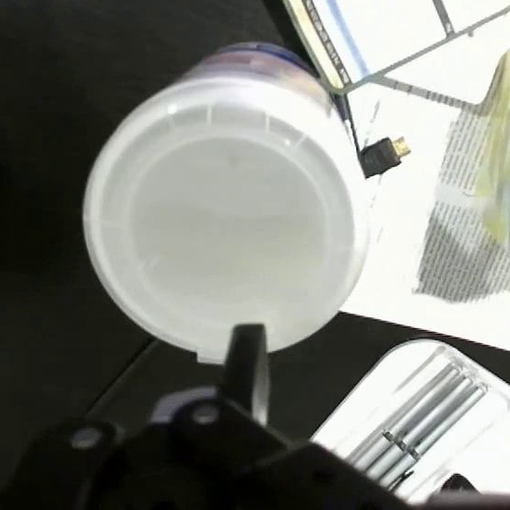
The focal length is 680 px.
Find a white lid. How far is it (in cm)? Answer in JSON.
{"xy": [226, 219], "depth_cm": 24.7}
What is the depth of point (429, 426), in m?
0.547
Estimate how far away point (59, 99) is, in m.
0.426
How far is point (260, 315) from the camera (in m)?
0.264
